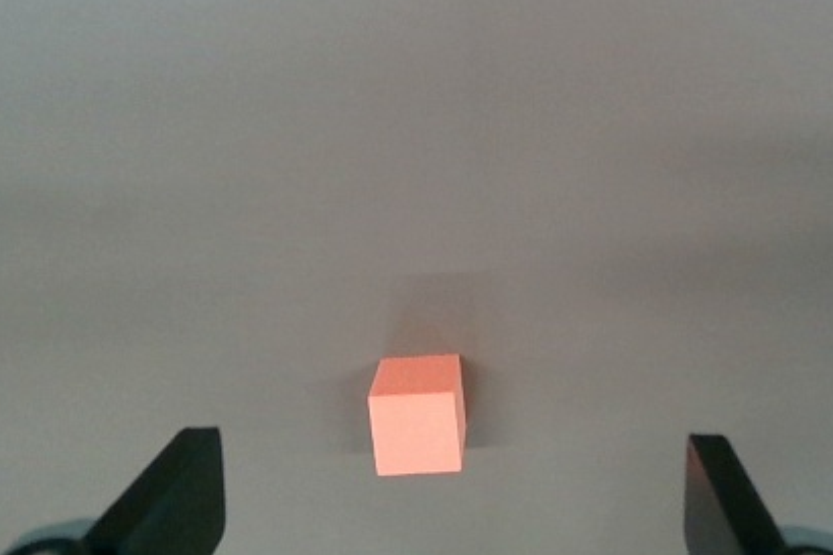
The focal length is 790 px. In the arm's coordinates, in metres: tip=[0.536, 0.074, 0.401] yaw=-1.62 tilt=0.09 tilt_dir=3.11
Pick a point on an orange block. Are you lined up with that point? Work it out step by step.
Orange block: at (415, 397)
Going straight down, the gripper lands at: (490, 127)
Offset right in the picture: about -0.054 m
Offset up in the picture: about -0.180 m
Picture right, in the arm's axes = (cos(yaw), sin(yaw)) = (cos(-1.62), sin(-1.62)) = (-0.049, -0.999)
Picture up, in the arm's axes = (-sin(yaw), cos(yaw)) = (0.999, -0.049)
Move = offset right * picture right + offset up * picture up = -0.054 * (-0.049, -0.999) + (-0.180) * (0.999, -0.049) = (-0.177, 0.063) m
Target = tip + move = (0.536, 0.074) + (-0.177, 0.063) = (0.359, 0.137) m
Distance to move = sqrt((-0.177)^2 + 0.063^2) = 0.188 m
Lined up (within 0.02 m)? 0.188 >= 0.02, so no
